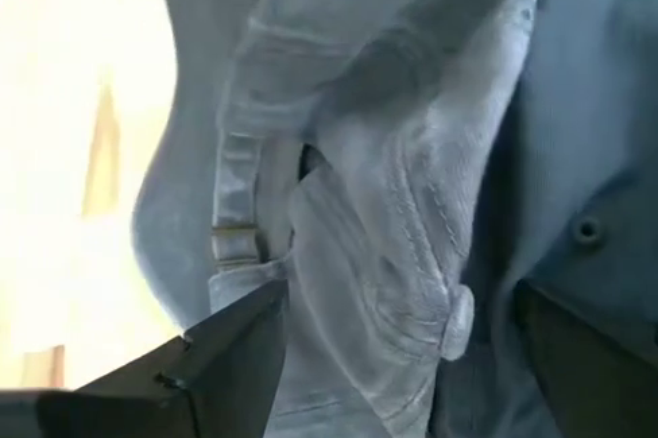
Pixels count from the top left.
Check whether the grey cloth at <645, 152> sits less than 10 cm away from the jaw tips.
Yes
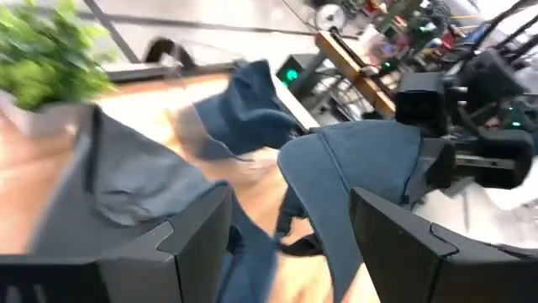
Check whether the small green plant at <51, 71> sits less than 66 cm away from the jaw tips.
Yes
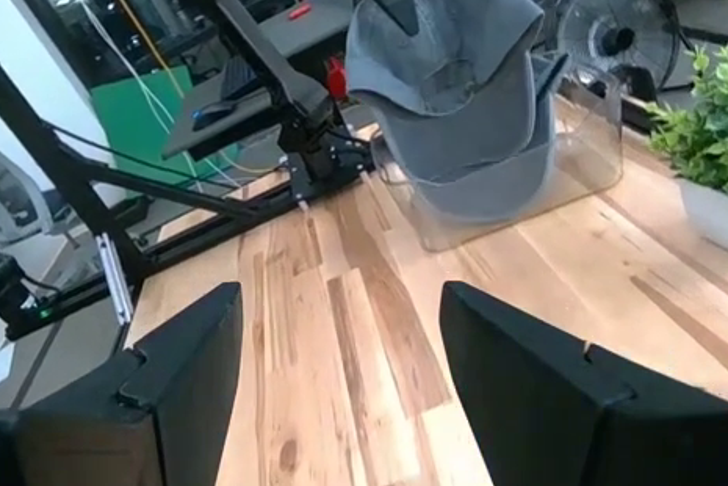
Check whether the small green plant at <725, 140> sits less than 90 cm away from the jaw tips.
Yes
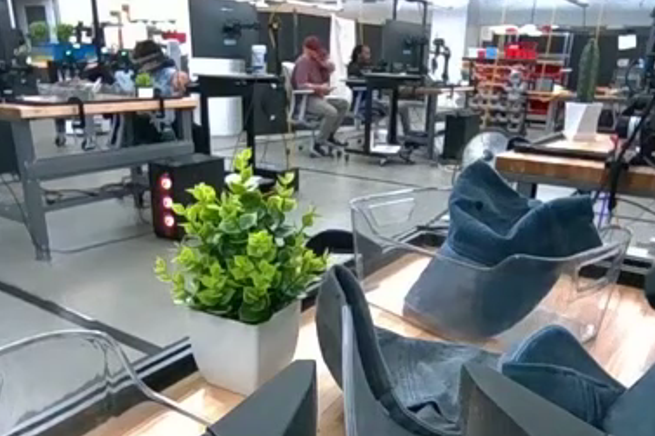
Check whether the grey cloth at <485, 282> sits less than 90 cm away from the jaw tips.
Yes
